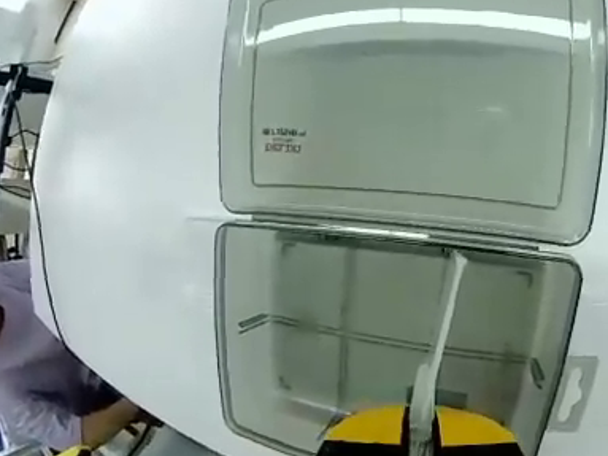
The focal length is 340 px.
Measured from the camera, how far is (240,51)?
14.8 cm

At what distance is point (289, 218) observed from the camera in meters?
0.151

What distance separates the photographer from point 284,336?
199 mm

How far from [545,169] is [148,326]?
31.0cm

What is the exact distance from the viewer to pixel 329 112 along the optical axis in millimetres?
139

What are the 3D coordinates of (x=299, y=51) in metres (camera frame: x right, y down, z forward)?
(-0.007, -0.080, 0.139)

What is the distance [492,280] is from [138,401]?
0.353m

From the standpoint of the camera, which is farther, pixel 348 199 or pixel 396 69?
pixel 348 199

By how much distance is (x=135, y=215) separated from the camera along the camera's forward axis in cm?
27.9

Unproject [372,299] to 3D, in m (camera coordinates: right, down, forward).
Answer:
(0.036, 0.038, 0.173)

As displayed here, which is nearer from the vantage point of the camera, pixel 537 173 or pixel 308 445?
pixel 537 173

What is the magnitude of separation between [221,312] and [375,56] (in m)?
0.139

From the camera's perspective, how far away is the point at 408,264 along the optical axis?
0.164 metres

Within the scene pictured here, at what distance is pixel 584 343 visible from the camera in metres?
0.118

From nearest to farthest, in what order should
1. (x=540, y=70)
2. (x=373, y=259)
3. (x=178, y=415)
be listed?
(x=540, y=70)
(x=373, y=259)
(x=178, y=415)

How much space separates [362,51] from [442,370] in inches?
6.35

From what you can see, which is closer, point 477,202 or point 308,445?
point 477,202

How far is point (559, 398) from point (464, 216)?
8.6cm

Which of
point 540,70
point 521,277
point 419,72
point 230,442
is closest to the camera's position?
point 540,70

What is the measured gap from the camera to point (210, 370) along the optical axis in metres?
0.235

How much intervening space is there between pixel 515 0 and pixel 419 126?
0.220 feet

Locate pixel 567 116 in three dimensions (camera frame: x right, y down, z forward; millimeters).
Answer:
(93, -45, 91)

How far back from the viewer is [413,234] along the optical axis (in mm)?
126
